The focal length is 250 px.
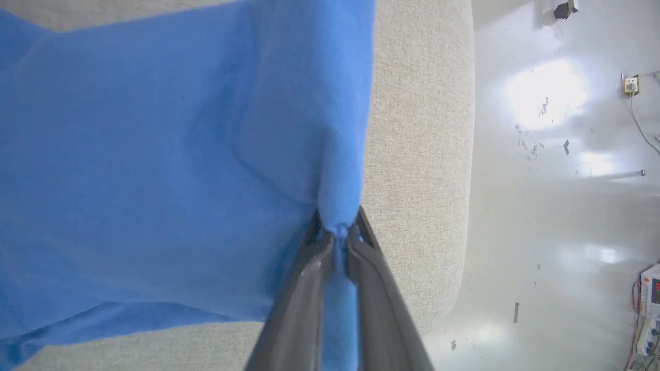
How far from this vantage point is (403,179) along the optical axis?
0.236 metres

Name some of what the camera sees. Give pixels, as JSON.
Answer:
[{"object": "blue cloth", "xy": [154, 180]}, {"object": "pale floor", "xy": [556, 205]}]

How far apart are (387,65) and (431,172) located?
109 millimetres

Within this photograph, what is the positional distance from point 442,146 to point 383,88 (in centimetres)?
8.6

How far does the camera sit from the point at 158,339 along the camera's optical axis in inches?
6.25

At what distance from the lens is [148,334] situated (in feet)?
0.511

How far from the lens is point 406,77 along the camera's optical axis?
23.4 cm

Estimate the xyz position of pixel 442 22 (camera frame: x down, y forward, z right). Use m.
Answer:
(-0.167, 0.259, 0.116)

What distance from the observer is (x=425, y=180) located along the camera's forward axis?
0.245 m

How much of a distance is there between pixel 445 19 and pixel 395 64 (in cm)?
9.6

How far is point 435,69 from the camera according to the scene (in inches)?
9.91

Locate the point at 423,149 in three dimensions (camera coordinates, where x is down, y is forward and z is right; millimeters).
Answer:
(-34, 245, 89)

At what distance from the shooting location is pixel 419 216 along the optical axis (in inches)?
9.41

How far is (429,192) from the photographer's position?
0.246 metres

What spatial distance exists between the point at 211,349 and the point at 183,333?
2.3 centimetres
